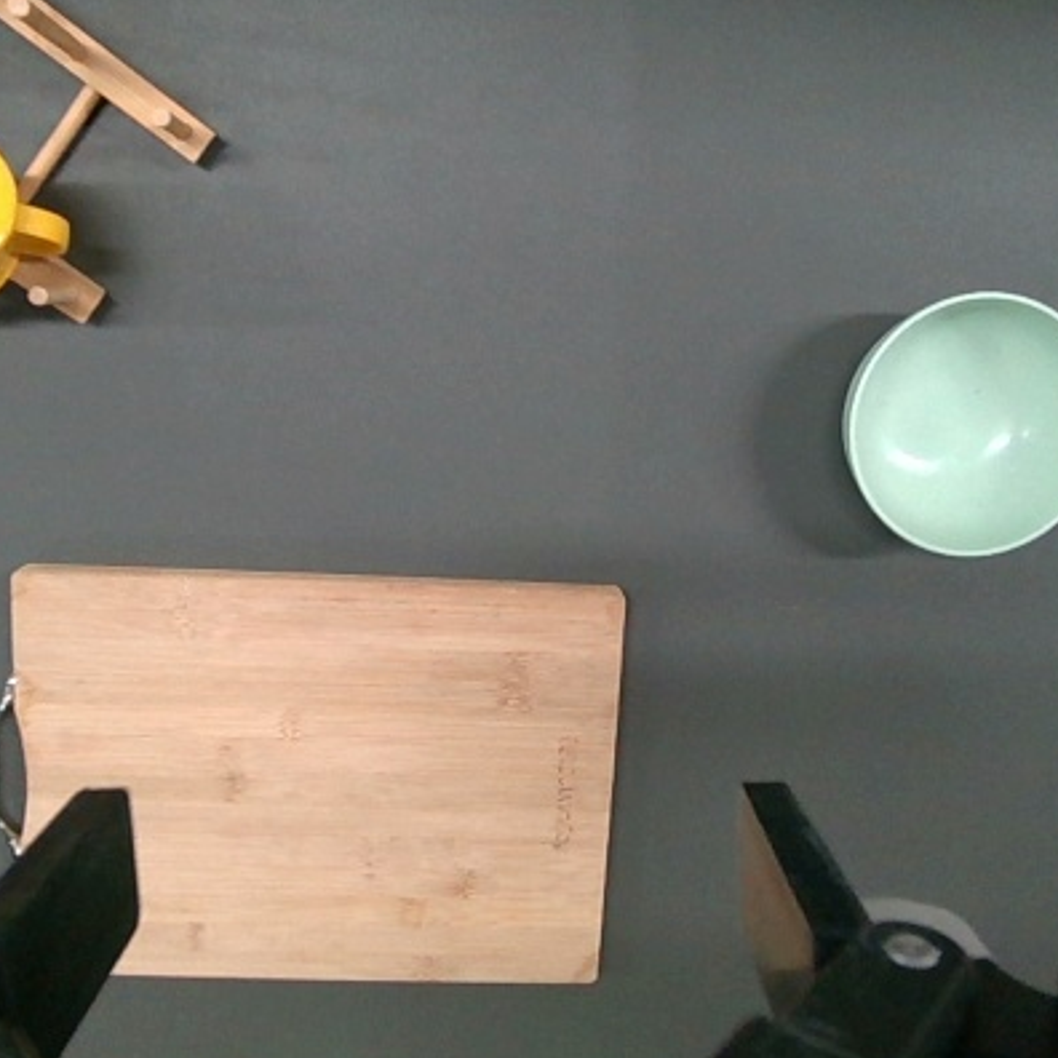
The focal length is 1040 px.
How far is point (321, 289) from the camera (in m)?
0.547
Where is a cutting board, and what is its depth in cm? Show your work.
Position in the image: (364, 768)
Edge pixels: (27, 768), (609, 787)
Span in the image = √((609 − 27)² + (787 − 768)²) = 582 px
True span ≈ 32.4 cm
Distance = focal length × true span / span in the image = 1040 × 32.4 / 582 = 57.9 cm
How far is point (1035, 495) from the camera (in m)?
0.544
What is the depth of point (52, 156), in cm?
52.2
